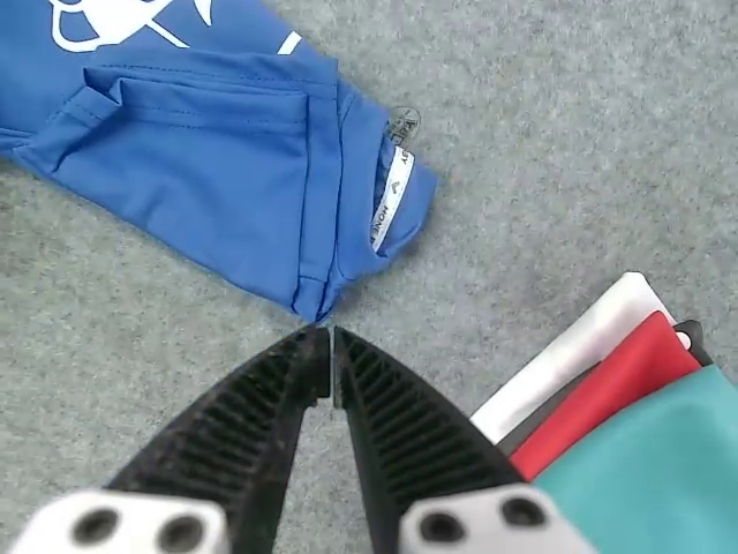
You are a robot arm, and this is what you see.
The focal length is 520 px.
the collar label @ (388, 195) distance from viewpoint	25.4 cm
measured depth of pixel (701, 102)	28.2 cm
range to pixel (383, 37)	26.0 cm
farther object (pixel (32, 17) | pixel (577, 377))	pixel (577, 377)
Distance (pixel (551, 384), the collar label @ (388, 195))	13.3 cm
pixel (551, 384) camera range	27.9 cm
